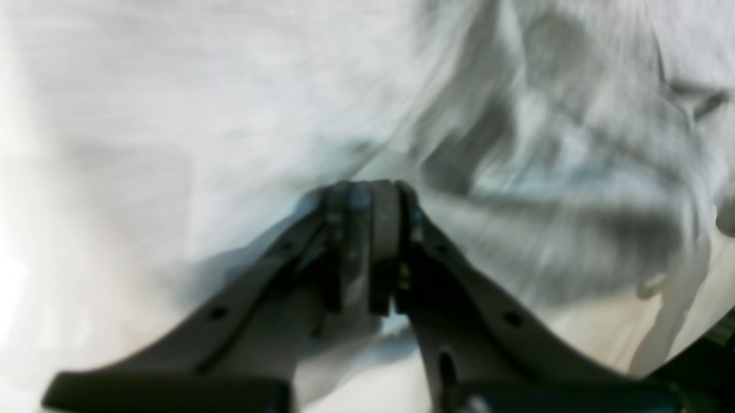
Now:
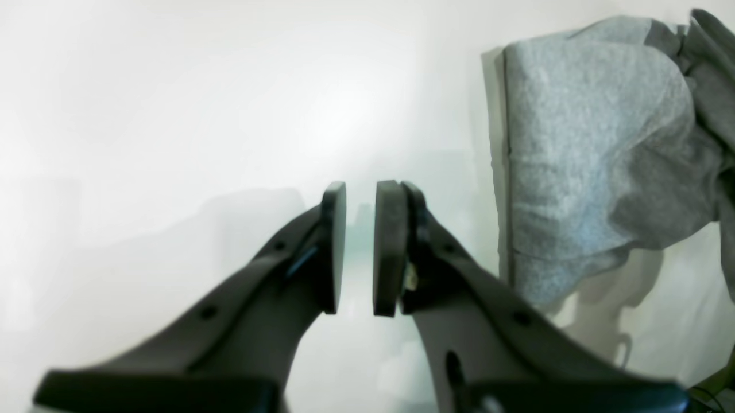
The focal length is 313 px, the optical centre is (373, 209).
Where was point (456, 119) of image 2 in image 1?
[235, 123]
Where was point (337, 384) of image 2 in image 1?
out of view
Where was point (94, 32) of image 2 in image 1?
out of view
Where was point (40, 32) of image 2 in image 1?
out of view
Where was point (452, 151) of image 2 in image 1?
[246, 178]
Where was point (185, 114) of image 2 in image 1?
out of view
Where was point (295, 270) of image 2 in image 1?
on the gripper
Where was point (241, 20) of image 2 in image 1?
out of view
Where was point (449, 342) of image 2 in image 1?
on the gripper
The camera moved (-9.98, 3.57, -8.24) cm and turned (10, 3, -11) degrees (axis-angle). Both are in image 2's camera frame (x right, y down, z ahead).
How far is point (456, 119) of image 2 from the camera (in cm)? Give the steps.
Same point in image 1: (235, 123)
Lens distortion: small
Without the rotation = (235, 123) rotated by (-10, -3, 11) degrees = (235, 152)
Disparity in x = 235 - 456 = -221 px
Pixels from centre = 235 - 373 = -138 px
Depth = (focal length · move right - pixels from centre · move ahead) / disparity = (313 · (-9.98) - (-138) · (-8.24)) / (-221) = (-3123.74 - 1137.12) / (-221) = -4260.86 / (-221) = 19.3 cm
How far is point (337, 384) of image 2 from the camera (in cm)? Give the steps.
Same point in image 1: out of view, so can't triangulate
Depth by eye ≈ 18.9 cm
